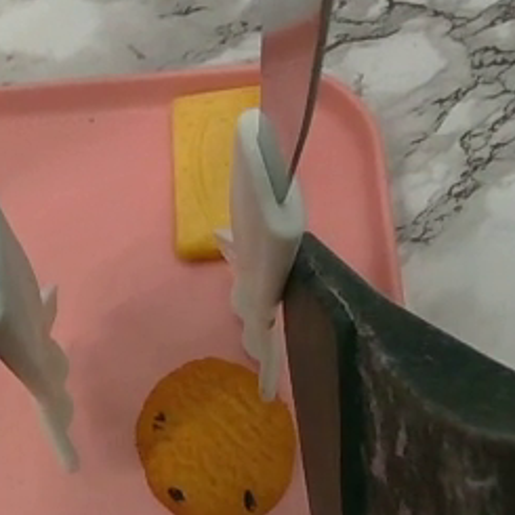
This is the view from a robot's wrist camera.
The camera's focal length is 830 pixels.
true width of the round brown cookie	44 millimeters
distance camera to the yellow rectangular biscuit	263 millimeters
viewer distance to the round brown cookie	216 millimeters
